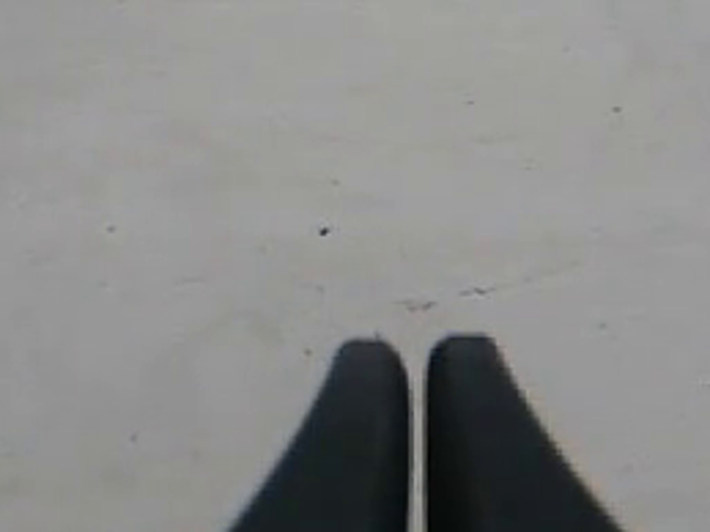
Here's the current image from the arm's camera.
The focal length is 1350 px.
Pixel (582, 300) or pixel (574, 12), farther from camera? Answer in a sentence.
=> The farther one is pixel (574, 12).
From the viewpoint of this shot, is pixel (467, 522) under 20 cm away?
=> Yep.
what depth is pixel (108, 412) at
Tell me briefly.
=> Approximately 33.1 cm.
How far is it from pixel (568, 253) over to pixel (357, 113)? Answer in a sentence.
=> It's about 8.3 cm.
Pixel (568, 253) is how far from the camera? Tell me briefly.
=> Estimated at 36.1 cm.
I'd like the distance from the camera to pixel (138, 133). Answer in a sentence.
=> I'd say 40.1 cm.
